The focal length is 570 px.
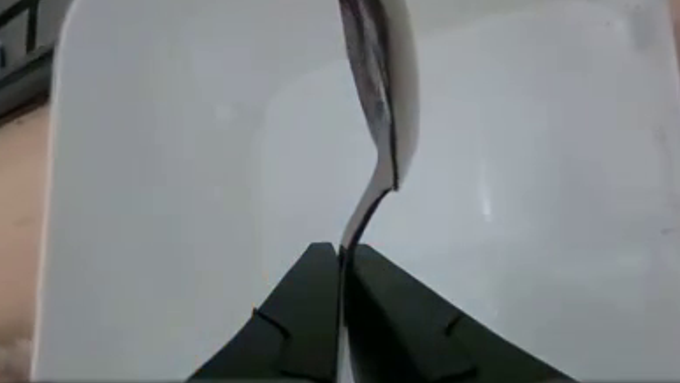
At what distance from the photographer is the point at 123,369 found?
0.144 metres

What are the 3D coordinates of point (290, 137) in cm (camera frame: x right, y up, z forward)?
(-1.8, 1.9, 19.7)

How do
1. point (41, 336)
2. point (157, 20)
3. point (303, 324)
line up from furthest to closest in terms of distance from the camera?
1. point (157, 20)
2. point (41, 336)
3. point (303, 324)

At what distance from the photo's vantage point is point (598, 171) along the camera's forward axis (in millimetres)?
151

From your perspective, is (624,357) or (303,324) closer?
(303,324)

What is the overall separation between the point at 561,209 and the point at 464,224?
2.6cm

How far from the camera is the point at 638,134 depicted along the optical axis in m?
0.149

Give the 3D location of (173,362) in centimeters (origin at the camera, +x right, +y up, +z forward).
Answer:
(-4.8, -4.9, 15.9)

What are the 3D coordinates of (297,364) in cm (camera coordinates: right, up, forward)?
(-0.5, -1.9, 6.2)

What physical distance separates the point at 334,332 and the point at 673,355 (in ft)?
0.334

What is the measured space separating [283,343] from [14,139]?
305 millimetres

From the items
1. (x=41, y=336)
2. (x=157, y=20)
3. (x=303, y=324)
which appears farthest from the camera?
(x=157, y=20)

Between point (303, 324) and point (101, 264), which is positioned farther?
point (101, 264)

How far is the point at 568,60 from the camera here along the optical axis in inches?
6.26

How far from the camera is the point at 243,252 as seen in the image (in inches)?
7.52

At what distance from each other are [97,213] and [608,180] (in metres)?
0.130

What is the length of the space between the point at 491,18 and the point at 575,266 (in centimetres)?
7.4

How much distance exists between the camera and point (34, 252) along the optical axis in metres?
0.281

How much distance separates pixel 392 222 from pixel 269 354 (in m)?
0.118

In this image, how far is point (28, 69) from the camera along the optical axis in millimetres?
280

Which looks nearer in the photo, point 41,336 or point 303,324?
point 303,324

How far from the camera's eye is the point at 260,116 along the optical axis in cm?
20.2

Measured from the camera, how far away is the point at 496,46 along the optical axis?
0.169 metres
